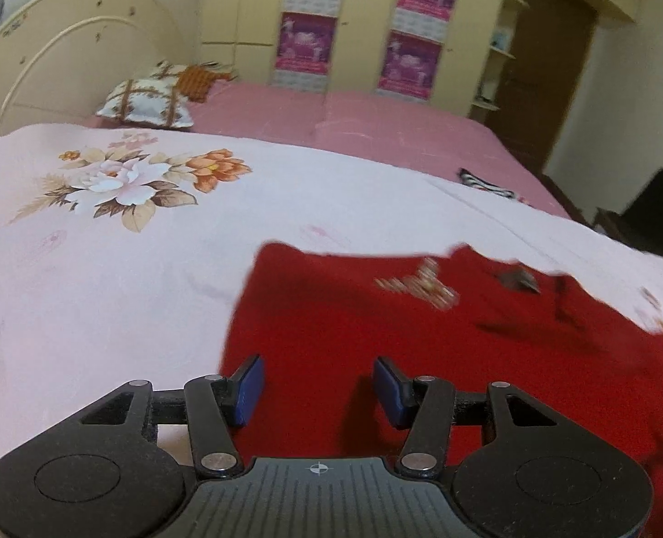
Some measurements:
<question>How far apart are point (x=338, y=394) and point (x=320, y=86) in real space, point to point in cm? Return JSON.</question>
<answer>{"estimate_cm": 252.5}</answer>
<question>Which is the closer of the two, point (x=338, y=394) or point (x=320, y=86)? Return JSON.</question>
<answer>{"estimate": "point (x=338, y=394)"}</answer>
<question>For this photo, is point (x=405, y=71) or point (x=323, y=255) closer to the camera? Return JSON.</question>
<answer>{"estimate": "point (x=323, y=255)"}</answer>
